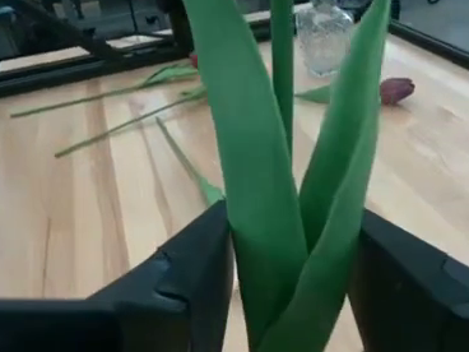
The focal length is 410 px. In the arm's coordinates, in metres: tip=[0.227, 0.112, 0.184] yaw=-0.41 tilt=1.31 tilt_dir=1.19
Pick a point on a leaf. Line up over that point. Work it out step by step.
Leaf: at (255, 156)
Going straight down, the gripper lands at: (290, 214)
Gap right in the picture ≈ -0.005 m
Gap up in the picture ≈ -0.008 m (measured in the arm's xy plane; from this camera angle, the point appears above the landing spot)
Picture right, in the arm's axes = (cos(yaw), sin(yaw)) = (cos(-0.41), sin(-0.41)) = (0.917, -0.399)
Picture up, in the arm's axes = (-sin(yaw), cos(yaw)) = (0.399, 0.917)
Move = gap right × picture right + gap up × picture up = -0.005 × (0.917, -0.399) + (-0.008) × (0.399, 0.917) = (-0.008, -0.005) m
Target = tip + move = (0.227, 0.112) + (-0.008, -0.005) = (0.219, 0.107) m
Distance to move = √((-0.008)² + (-0.005)²) = 0.009 m
Lined up already (within 0.02 m)? 0.009 < 0.02, so yes
